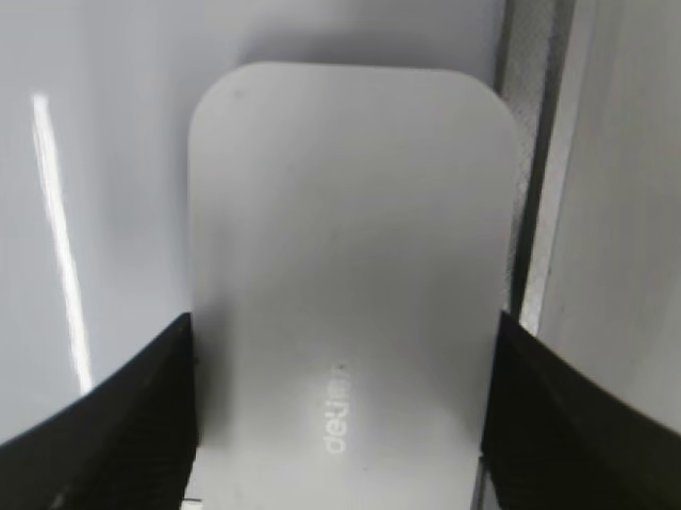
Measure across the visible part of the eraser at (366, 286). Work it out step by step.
Physical size ≈ 6.1 cm
Opposite edges: (193, 286), (503, 286)
Size in pixels = 503 − 193 = 310 px
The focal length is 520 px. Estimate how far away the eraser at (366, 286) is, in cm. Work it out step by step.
Depth = focal length × physical size ÷ size in pixels = 520 × 6.1 ÷ 310 = 10.2 cm
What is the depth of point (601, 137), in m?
0.13
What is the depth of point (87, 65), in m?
0.13
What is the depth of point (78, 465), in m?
0.06
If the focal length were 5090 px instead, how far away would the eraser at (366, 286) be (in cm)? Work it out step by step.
Depth = focal length × physical size ÷ size in pixels = 5090 × 6.1 ÷ 310 = 100.2 cm
